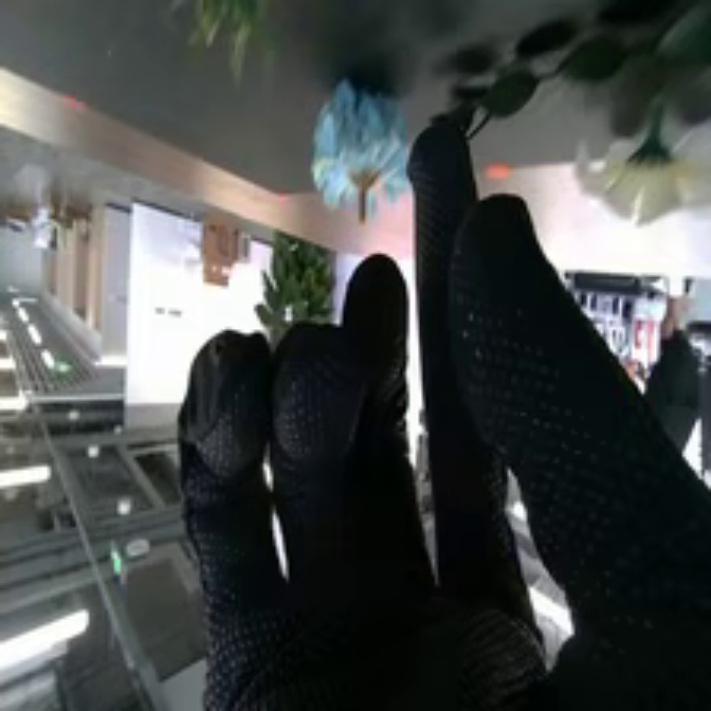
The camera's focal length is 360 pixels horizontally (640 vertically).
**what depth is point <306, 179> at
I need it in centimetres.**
26.2 centimetres.

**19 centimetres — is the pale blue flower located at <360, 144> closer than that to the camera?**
Yes.

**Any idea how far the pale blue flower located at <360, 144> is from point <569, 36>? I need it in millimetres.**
75 millimetres.

